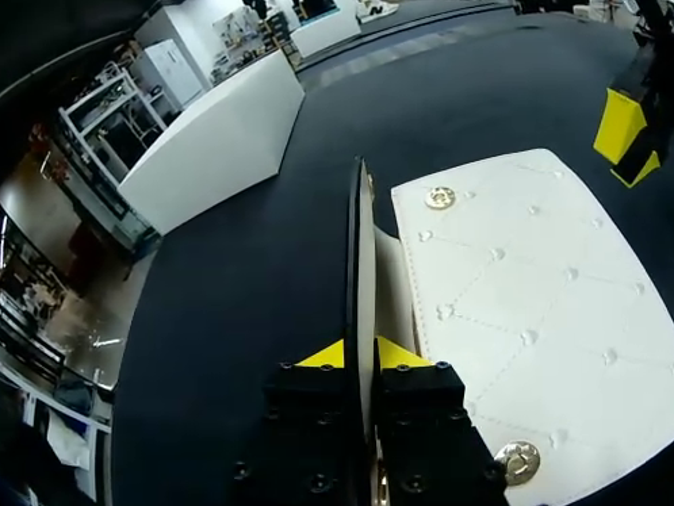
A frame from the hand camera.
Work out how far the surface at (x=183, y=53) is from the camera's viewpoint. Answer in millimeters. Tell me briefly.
About 3512 mm.
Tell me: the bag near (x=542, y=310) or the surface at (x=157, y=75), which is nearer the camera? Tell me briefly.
Going with the bag near (x=542, y=310).
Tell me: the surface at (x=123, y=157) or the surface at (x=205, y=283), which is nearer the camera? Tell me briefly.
The surface at (x=205, y=283) sits closer.
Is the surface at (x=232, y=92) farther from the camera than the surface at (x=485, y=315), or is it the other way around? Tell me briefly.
The surface at (x=232, y=92), by depth.
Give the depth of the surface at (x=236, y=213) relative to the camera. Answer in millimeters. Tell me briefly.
Roughly 417 mm.
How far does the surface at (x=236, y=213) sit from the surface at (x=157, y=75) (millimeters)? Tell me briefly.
Straight line: 4344 mm.
